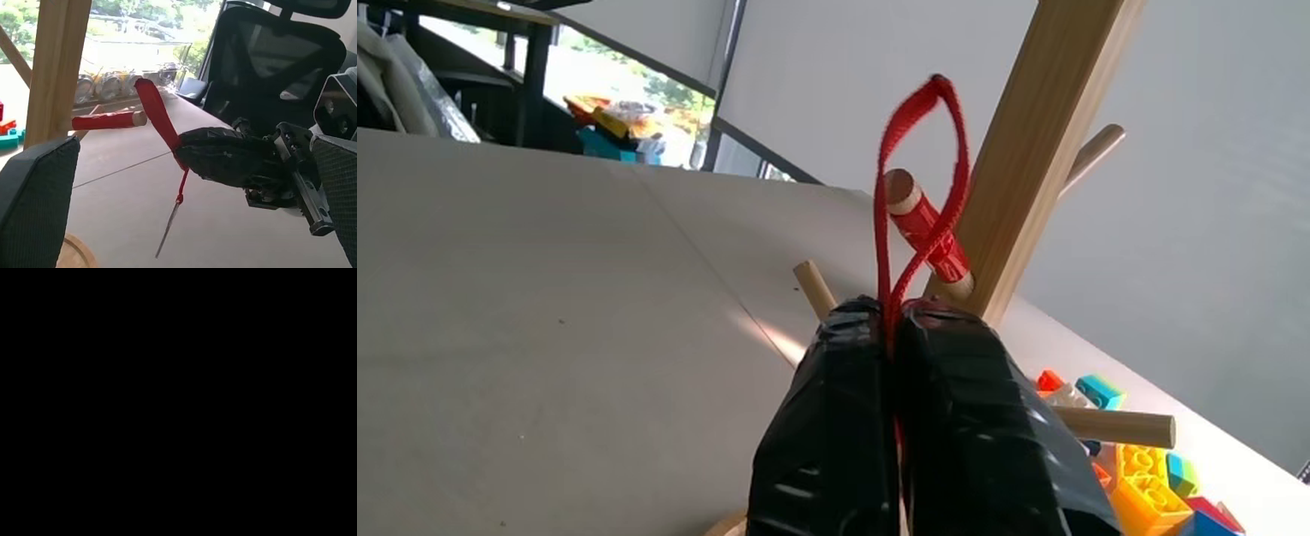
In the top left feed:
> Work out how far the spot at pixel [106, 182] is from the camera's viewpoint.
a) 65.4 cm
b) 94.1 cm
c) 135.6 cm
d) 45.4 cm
d)
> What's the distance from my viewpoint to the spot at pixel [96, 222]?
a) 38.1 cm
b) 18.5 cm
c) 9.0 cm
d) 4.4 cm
a)
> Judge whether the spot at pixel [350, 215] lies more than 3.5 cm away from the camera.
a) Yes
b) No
a)
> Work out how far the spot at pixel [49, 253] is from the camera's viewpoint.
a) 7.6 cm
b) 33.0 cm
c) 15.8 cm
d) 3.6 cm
a)
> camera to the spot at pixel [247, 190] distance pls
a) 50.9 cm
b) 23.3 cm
b)
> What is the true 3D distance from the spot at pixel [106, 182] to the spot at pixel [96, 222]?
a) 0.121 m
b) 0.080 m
b)
